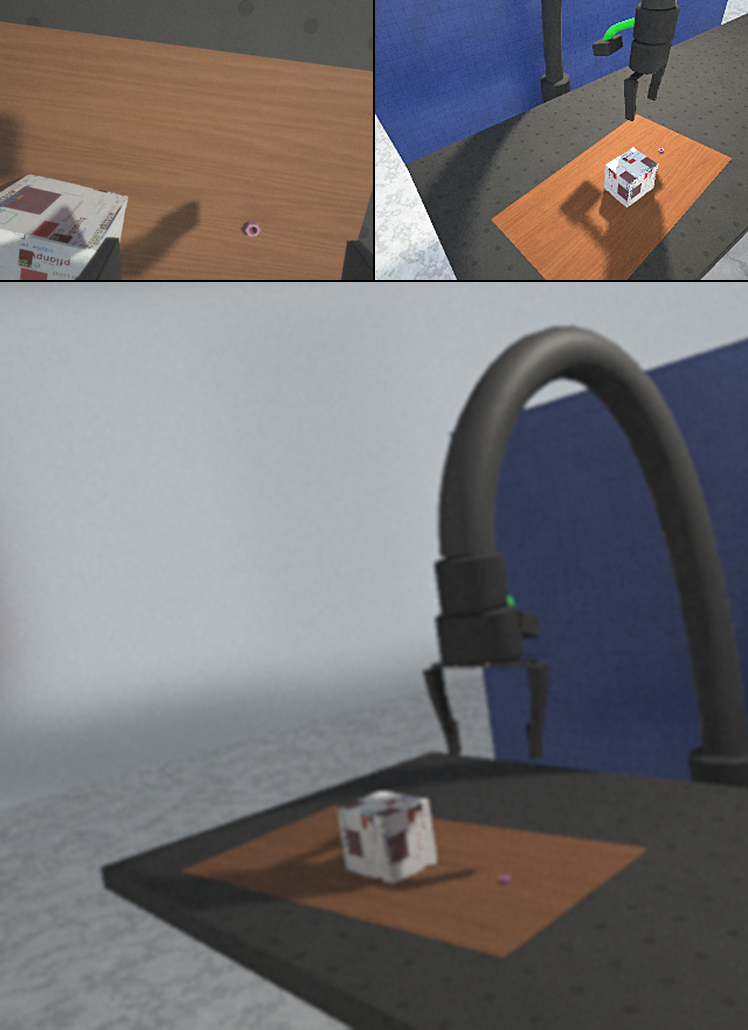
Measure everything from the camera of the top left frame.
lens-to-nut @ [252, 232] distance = 227 millimetres
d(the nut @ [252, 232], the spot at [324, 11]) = 157 millimetres
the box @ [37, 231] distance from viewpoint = 173 millimetres
